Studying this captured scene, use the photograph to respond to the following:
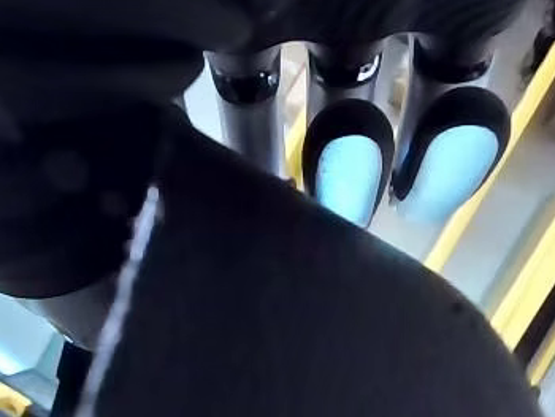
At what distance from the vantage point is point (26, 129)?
0.168ft

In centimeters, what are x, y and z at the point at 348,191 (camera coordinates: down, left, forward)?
(-0.4, -1.7, 11.7)

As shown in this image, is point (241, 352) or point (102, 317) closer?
point (241, 352)

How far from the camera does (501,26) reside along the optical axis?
80mm

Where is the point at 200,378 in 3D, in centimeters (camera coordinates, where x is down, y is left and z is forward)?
(1.6, 0.7, 4.4)

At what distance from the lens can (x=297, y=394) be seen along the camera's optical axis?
46 mm

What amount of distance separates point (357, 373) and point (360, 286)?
0.011 m

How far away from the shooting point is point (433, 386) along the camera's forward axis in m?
0.051

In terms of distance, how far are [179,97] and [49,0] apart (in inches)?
0.86

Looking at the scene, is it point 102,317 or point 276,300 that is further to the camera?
point 102,317

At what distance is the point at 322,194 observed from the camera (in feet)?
0.369

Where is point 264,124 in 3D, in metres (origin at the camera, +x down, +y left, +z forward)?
(-0.021, 0.004, 0.133)

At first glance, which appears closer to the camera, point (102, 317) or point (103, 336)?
point (103, 336)

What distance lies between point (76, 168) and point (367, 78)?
3.47 inches

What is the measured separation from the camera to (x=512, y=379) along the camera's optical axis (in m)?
0.055

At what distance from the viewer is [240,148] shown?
0.423ft

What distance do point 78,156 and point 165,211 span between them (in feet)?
0.038

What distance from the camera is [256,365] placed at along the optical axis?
0.046 meters

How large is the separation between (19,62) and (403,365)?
0.048 m

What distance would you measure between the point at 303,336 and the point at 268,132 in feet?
0.300

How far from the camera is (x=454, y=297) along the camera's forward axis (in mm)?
60
